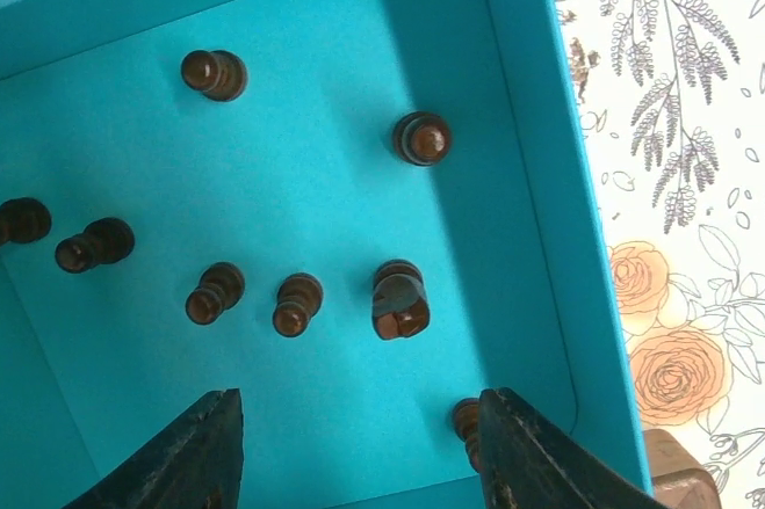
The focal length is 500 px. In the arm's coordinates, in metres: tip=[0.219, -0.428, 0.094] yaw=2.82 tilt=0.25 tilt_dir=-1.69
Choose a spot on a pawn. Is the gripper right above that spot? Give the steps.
Pawn: pixel (301, 291)
Going straight down, the gripper lands at: (367, 325)
Gap right in the image: about -0.023 m
Gap up in the image: about 0.002 m
Image right, in the arm's axes = (cos(yaw), sin(yaw)) = (cos(2.82), sin(2.82)) = (-0.949, 0.316)
Image up, in the arm's axes = (-sin(yaw), cos(yaw)) = (-0.316, -0.949)
Move = gap right * image right + gap up * image up = -0.023 * (-0.949, 0.316) + 0.002 * (-0.316, -0.949) = (0.021, -0.009) m
Goal = tip + move = (0.219, -0.428) + (0.021, -0.009) = (0.240, -0.437) m
Distance to move = sqrt(0.021^2 + (-0.009)^2) = 0.023 m
Lined up (within 0.02 m)? 0.023 >= 0.02, so no
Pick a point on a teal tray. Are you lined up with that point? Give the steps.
Teal tray: pixel (37, 363)
Going straight down, the gripper lands at: (367, 325)
Gap right in the image: about -0.121 m
Gap up in the image: about -0.027 m
Image right, in the arm's axes = (cos(yaw), sin(yaw)) = (cos(2.82), sin(2.82)) = (-0.949, 0.316)
Image up, in the arm's axes = (-sin(yaw), cos(yaw)) = (-0.316, -0.949)
Move = gap right * image right + gap up * image up = -0.121 * (-0.949, 0.316) + (-0.027) * (-0.316, -0.949) = (0.123, -0.013) m
Goal = tip + move = (0.219, -0.428) + (0.123, -0.013) = (0.342, -0.441) m
Distance to move = sqrt(0.123^2 + (-0.013)^2) = 0.124 m
Lined up (within 0.02 m)? 0.124 >= 0.02, so no
